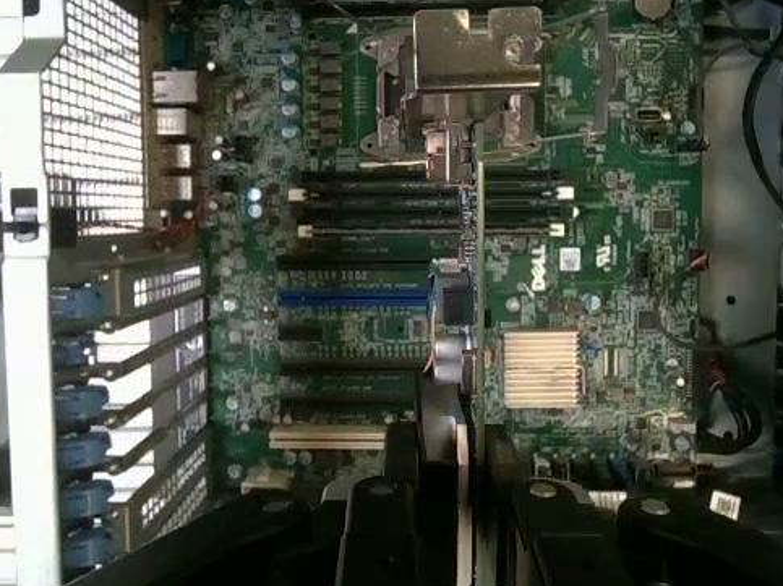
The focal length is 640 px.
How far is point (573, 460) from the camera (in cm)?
36.7
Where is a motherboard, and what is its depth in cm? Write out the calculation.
Pixel: (338, 225)
Endpoints: (201, 216), (698, 202)
Apparent size = √((698 - 201)² + (216 - 202)²) = 497 px
Real size ≈ 28.4 cm
Depth = focal length · real size / apparent size = 640 · 28.4 / 497 = 36.6 cm
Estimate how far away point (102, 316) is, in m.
0.264
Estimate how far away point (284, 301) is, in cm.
36.6
